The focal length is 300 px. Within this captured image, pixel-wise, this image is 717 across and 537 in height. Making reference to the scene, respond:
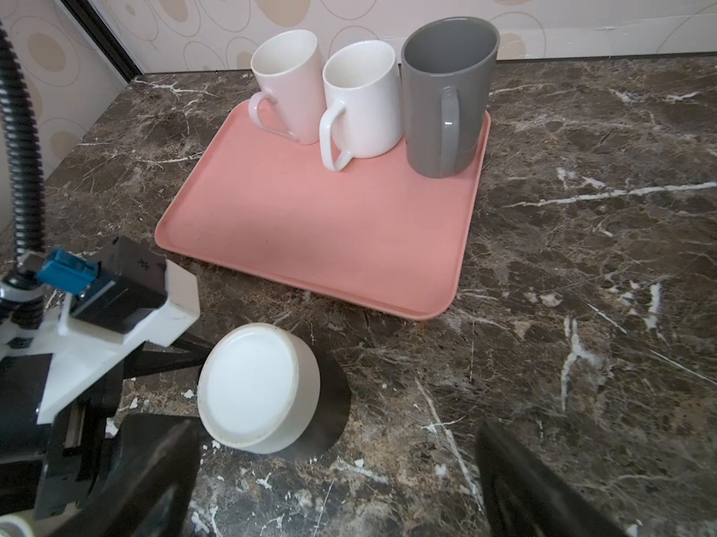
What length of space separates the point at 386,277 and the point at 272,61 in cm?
28.4

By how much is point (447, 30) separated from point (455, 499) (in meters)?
0.365

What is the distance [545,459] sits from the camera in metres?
0.224

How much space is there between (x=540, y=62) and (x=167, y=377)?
56.9 centimetres

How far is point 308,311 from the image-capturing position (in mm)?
304

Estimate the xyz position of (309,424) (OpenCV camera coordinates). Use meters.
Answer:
(-0.032, 0.094, 0.191)

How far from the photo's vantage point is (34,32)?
507mm

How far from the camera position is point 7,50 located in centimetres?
9.6

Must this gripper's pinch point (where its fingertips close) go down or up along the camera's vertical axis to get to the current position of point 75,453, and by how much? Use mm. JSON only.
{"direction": "down", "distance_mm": 36}

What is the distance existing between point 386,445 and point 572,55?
514 mm

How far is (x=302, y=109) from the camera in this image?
35.5 cm

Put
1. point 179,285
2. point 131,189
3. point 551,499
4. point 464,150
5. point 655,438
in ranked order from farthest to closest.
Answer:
point 131,189
point 464,150
point 655,438
point 179,285
point 551,499

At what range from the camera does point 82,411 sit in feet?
0.485

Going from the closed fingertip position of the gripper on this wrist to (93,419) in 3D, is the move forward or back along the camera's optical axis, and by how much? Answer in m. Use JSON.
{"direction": "forward", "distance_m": 0.058}

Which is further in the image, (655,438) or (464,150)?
(464,150)

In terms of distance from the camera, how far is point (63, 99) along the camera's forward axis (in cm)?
56.2

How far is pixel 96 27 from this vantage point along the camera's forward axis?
0.573 m

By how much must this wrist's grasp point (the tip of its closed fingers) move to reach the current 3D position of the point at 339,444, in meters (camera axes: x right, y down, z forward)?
(-0.009, 0.086, 0.153)

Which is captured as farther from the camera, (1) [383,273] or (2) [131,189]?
(2) [131,189]

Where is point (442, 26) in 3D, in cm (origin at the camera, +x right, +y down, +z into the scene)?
(7.5, -20.9, 28.0)

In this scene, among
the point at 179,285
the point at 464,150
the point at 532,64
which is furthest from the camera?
the point at 532,64

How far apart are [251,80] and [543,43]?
0.454 m

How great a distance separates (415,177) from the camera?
351 millimetres

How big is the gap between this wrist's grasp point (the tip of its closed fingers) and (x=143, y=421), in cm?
13.7

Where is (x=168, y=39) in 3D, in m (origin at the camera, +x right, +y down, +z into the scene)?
(-0.384, -0.434, 0.574)

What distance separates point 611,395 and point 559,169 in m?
0.207
